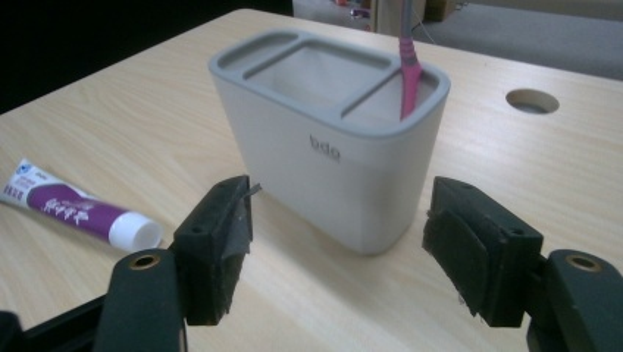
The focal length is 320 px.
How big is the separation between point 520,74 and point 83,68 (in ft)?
3.111

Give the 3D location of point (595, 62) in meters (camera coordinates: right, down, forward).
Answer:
(1.363, -0.548, 1.512)

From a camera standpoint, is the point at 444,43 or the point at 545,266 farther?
the point at 444,43

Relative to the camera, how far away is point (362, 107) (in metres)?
0.204

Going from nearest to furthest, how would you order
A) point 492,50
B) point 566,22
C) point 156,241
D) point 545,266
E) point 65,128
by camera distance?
point 545,266, point 156,241, point 65,128, point 492,50, point 566,22

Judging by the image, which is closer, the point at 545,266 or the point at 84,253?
the point at 545,266

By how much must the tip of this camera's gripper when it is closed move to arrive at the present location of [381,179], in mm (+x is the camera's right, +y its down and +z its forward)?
(28, -7, 54)

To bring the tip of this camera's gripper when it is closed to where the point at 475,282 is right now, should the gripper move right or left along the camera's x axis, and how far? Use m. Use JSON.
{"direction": "right", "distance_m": 0.030}

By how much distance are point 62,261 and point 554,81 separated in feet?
1.684

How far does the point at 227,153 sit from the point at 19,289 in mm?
191

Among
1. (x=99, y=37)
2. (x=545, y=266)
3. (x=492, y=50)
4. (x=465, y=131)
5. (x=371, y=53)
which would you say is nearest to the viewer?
(x=545, y=266)

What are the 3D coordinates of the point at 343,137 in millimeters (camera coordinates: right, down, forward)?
(16, -19, 153)

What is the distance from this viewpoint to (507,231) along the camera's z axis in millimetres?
67

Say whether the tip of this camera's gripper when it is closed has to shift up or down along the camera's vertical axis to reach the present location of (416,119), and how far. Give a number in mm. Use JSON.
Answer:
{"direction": "up", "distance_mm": 35}

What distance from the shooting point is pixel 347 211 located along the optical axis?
0.199 meters

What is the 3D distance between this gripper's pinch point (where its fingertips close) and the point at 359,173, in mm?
58

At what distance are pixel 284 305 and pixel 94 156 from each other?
271 millimetres

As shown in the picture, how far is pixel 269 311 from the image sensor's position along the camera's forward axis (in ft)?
0.682

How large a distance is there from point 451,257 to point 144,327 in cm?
7.4

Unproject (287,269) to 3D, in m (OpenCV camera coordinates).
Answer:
(-0.016, 0.066, 0.228)

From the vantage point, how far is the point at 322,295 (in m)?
0.212

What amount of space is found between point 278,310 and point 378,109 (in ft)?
0.478

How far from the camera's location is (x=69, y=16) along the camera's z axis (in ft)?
2.449

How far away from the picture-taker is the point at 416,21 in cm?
186.1

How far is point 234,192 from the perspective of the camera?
0.088m

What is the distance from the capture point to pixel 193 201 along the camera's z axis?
0.918 ft

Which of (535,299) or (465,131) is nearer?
(535,299)
